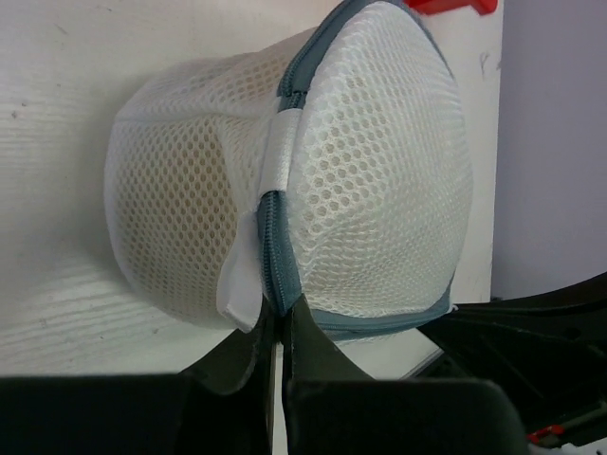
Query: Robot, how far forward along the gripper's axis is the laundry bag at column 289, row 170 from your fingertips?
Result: 0.5 inches
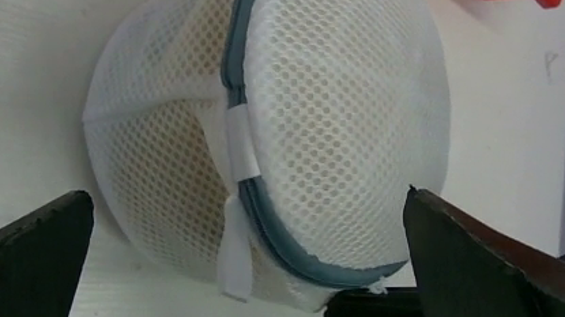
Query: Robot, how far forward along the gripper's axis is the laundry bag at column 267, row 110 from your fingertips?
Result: 1.4 inches
